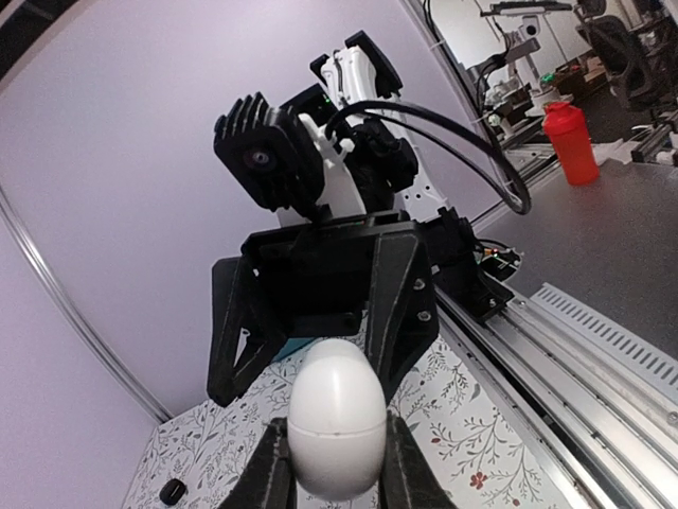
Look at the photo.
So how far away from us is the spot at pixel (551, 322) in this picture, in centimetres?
39.6 centimetres from the camera.
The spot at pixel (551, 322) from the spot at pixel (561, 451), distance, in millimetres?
Around 183 millimetres, point to point.
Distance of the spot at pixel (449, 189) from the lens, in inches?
It's roughly 29.8 inches from the lens.
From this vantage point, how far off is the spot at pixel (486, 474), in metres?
Close to 0.281 metres.
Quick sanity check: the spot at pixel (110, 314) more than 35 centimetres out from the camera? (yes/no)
yes
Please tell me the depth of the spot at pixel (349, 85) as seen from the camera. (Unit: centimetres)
It's 39.7 centimetres away.
